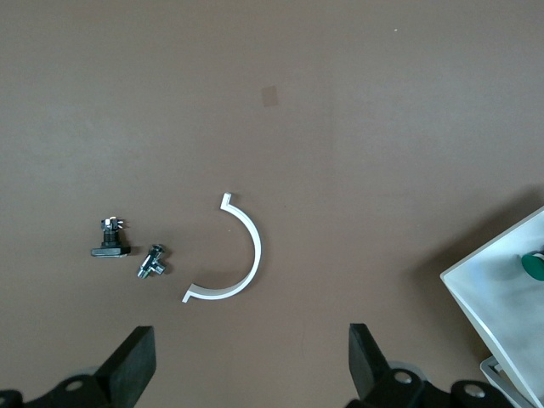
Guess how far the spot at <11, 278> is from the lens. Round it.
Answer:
57 centimeters from the camera.
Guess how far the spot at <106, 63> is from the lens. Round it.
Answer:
52 centimeters from the camera.
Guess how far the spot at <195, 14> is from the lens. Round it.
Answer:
50 centimeters from the camera.
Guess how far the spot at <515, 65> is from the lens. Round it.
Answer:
50 centimeters from the camera.
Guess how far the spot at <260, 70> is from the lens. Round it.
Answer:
51 centimeters from the camera.
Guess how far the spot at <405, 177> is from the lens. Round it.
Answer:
52 centimeters from the camera.
